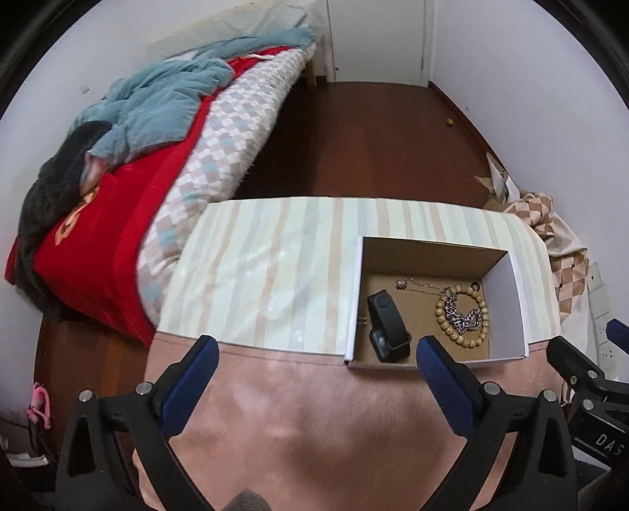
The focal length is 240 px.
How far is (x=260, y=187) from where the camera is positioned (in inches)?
40.62

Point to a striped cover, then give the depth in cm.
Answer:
(275, 260), 31.2 cm

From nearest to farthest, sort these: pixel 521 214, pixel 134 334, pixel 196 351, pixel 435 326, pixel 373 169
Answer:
pixel 196 351
pixel 435 326
pixel 134 334
pixel 521 214
pixel 373 169

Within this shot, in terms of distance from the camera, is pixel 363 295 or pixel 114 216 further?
pixel 114 216

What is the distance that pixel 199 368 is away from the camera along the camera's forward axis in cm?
8.5

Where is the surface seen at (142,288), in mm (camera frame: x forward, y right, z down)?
(297, -264, 32)

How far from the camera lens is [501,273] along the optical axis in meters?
0.217

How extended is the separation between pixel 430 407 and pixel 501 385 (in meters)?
0.101

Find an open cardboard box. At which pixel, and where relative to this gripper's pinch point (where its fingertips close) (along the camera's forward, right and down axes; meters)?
(511, 291), offset (0.064, 0.208, -0.009)

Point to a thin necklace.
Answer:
(417,284)

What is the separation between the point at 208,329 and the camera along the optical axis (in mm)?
272

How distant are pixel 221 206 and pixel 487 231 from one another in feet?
1.411

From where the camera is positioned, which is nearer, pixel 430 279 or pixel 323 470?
pixel 323 470

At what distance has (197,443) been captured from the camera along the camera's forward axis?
0.201m

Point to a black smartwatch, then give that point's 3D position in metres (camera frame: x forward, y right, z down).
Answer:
[387,326], at (0.206, 0.064, 0.054)

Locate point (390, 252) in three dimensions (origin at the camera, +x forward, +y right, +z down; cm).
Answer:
(24.8, 7.9, -1.5)

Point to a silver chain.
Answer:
(466, 320)

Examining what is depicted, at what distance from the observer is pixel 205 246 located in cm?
33.6

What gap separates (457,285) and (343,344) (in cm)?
15.6

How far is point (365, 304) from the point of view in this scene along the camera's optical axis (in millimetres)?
271

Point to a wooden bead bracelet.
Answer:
[442,318]

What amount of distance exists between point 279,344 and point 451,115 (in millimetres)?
1895

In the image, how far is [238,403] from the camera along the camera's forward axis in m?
0.227
